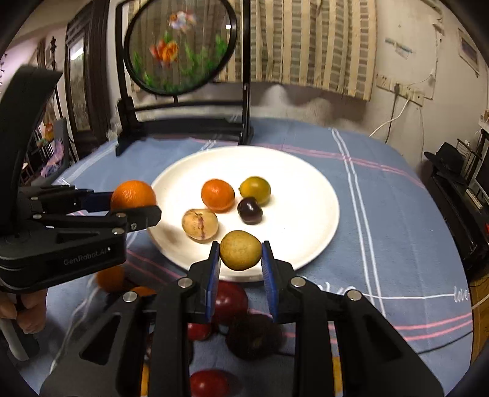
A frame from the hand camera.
Question: If the rule is 'grab the red tomato at pixel column 231, row 299 unless it is farther from the camera than the pale yellow fruit at pixel column 199, row 223', should the red tomato at pixel column 231, row 299 be grabbed?
Answer: yes

Question: Does reaching the red tomato at pixel column 231, row 299 with the camera take a longer move than reaching the pale yellow fruit at pixel column 199, row 223?
Answer: no

Question: If fog creeps into the image from the bottom edge, which of the pale yellow fruit at pixel column 199, row 223 or the red tomato at pixel column 231, row 299 is swallowed first?
Answer: the red tomato

